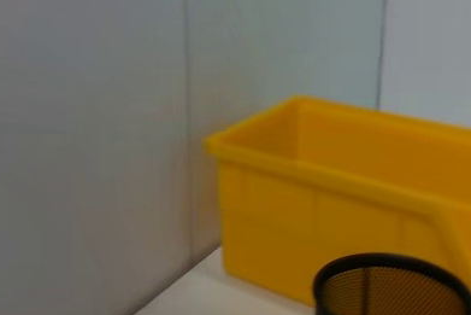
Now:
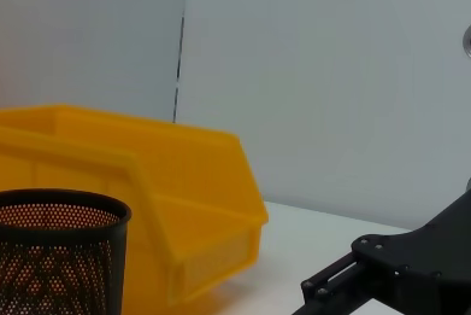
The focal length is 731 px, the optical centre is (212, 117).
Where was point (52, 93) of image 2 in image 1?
[283, 76]
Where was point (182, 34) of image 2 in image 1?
out of view
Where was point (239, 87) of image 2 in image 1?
[454, 30]
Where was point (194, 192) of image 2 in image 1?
[460, 192]
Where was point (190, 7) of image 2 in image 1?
out of view
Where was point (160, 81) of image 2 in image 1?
[369, 30]
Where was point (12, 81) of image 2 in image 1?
[253, 77]
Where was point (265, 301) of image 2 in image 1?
out of view
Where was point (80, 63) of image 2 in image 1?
[304, 38]
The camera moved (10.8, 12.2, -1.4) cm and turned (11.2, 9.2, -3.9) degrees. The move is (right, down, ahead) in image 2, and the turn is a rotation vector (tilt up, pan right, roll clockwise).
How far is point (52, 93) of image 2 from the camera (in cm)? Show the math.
In image 1: (283, 76)
Lens distortion: small
Corrected for the turn = (283, 76) rotated by (-11.2, -9.2, 3.9) degrees = (163, 221)
Parallax in y = 221 - 93 = 128 px
Pixels from centre = 221 - 117 = 104 px
Depth = (focal length · move down - pixels from centre · move ahead) / parallax = (731 · 12.2 - 104 · (-1.4)) / 128 = (8918.2 - (-145.6)) / 128 = 9063.8 / 128 = 70.8 cm
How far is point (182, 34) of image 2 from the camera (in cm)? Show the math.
In image 1: out of view, so can't triangulate
Depth by eye ≈ 92.7 cm
